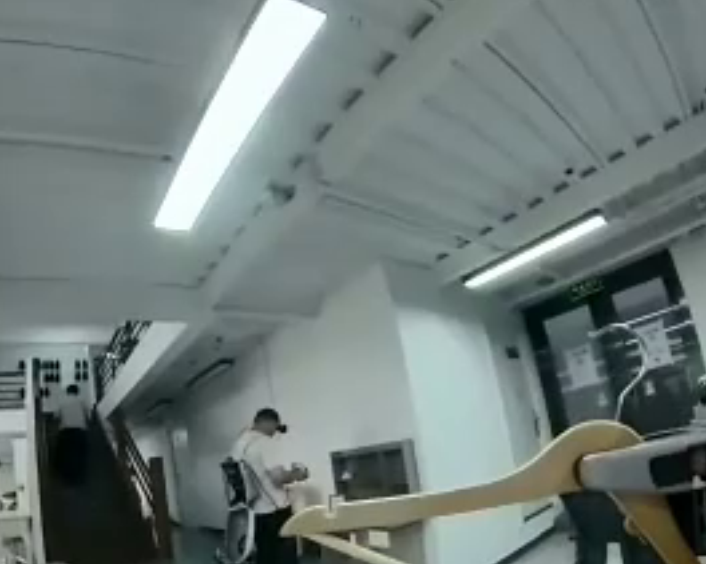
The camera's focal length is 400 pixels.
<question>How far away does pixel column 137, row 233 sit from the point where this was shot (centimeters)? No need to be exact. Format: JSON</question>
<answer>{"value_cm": 239}</answer>
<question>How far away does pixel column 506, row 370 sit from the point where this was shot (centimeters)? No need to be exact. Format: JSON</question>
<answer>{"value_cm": 439}</answer>
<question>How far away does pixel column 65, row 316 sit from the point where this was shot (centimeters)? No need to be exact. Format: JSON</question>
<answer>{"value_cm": 243}</answer>
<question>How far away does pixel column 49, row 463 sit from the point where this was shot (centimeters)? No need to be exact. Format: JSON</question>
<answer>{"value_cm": 317}</answer>
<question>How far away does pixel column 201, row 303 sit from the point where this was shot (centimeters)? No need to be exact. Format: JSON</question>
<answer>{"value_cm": 322}</answer>
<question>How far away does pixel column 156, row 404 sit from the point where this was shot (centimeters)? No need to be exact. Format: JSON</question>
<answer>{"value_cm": 438}</answer>
